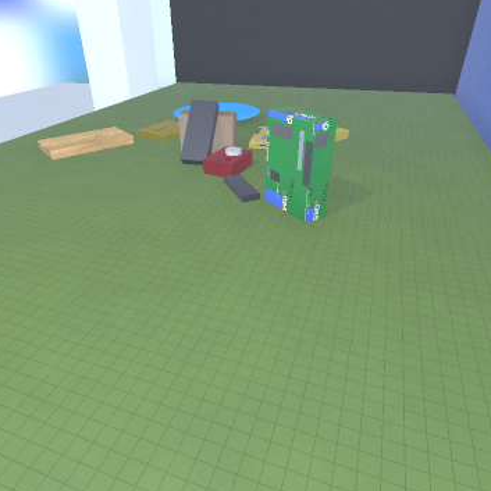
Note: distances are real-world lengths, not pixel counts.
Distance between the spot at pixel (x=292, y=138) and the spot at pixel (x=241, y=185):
14.9cm
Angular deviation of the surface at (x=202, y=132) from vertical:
43°
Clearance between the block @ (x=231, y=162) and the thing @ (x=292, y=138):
11.0cm
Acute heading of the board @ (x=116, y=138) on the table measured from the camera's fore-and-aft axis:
51°
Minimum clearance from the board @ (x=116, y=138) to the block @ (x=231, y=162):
26.1cm
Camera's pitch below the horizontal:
32°
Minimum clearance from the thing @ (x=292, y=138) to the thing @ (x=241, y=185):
0.9cm
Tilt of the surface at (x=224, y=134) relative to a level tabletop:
90°
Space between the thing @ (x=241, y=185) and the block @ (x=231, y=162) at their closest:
1.3cm
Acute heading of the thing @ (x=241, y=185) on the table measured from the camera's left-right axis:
68°
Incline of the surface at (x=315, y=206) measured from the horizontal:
90°
